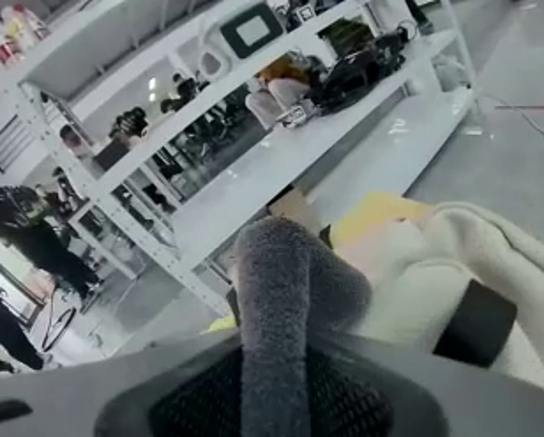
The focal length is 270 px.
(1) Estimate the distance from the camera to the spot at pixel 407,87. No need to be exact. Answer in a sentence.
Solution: The camera sees the spot at pixel 407,87 at a depth of 73 inches.
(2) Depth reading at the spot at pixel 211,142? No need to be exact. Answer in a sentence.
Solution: The spot at pixel 211,142 sits 156 inches from the camera.
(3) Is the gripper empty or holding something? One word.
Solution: Holding
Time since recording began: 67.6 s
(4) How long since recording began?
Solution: 67.6 seconds
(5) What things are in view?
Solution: White shelving, fuzzy grey item, cream fabric, people, black equipment
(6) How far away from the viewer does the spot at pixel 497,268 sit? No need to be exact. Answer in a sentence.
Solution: The z-distance from the camera to the spot at pixel 497,268 is 4 inches.
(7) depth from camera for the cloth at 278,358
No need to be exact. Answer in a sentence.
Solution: From the lens, the cloth at 278,358 is about 3 inches away.
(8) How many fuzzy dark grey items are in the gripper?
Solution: There is one fuzzy dark grey item.
